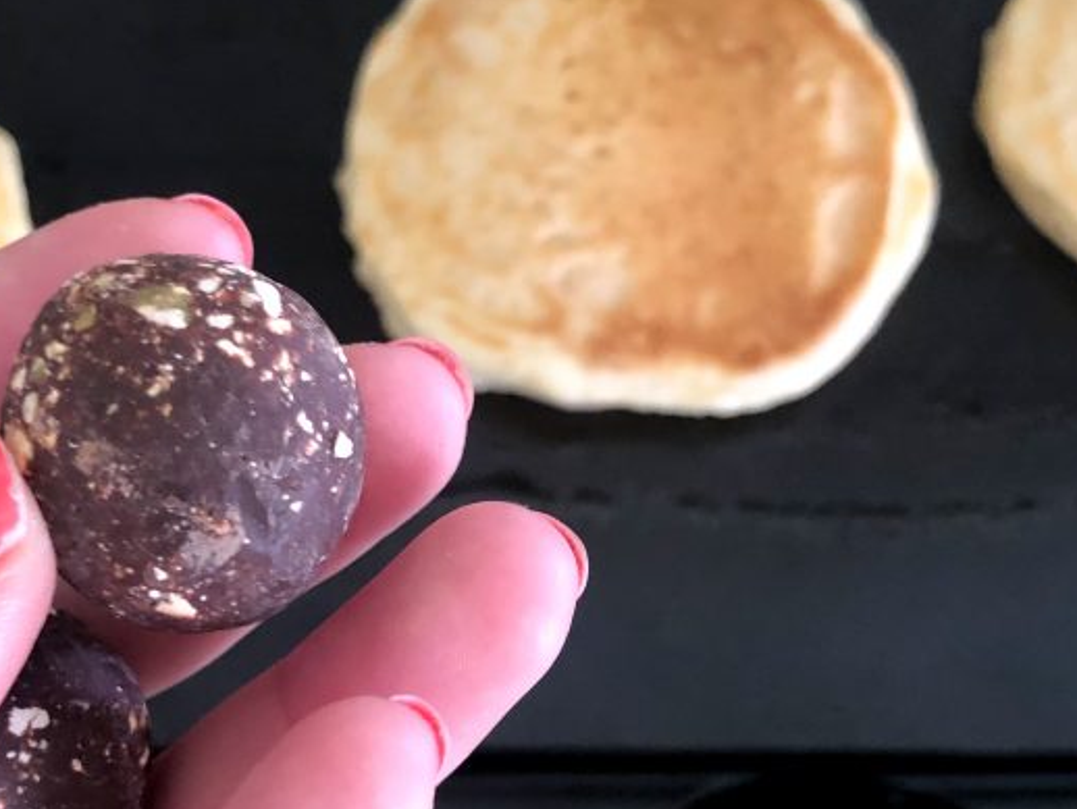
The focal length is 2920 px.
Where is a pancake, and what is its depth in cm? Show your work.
Position in the image: (637, 167)
Edges: (348, 127), (930, 209)
Apparent size = sqrt((930 - 348)^2 + (209 - 127)^2) = 588 px
True size ≈ 10.3 cm
Depth = focal length * true size / apparent size = 2920 * 10.3 / 588 = 51.1 cm
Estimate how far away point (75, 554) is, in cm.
35.4
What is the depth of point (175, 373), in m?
0.349
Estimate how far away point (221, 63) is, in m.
0.525
